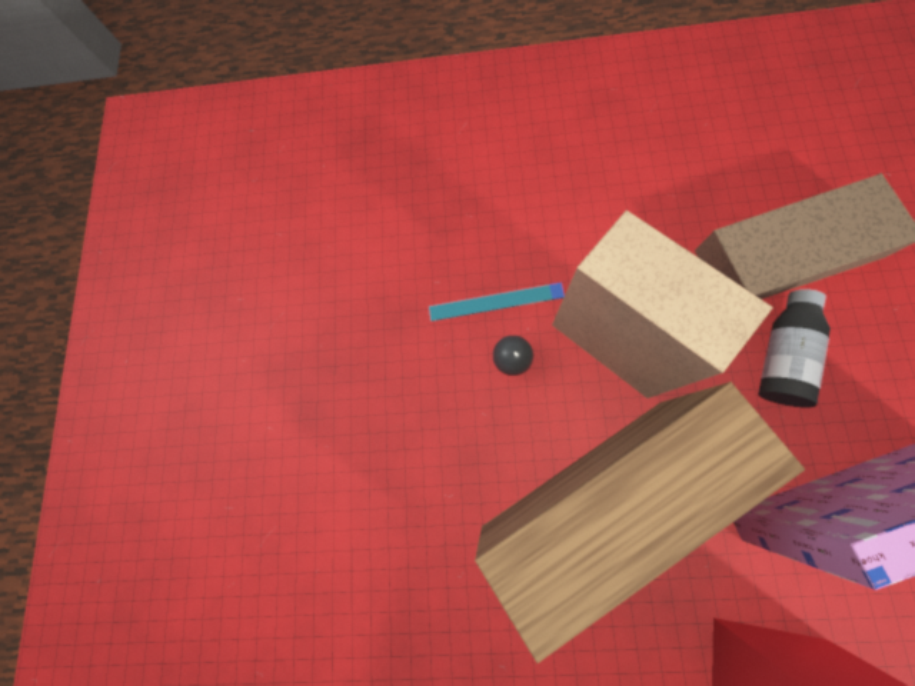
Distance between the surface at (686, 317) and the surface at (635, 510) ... 14.0 cm
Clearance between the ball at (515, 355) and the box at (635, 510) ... 10.1 cm
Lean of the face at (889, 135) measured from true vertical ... 90 deg
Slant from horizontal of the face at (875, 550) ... 0 deg
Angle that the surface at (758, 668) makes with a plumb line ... 0 deg
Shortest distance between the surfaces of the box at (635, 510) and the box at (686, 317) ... 1.0 cm
